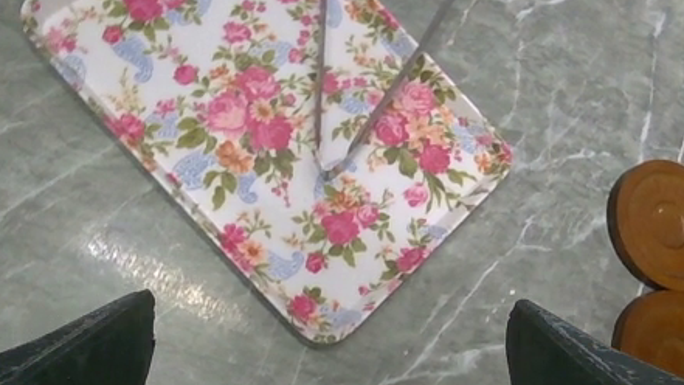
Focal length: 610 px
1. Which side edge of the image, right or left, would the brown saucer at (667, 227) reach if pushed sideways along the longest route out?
left
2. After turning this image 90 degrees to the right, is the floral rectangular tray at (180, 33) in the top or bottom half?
top
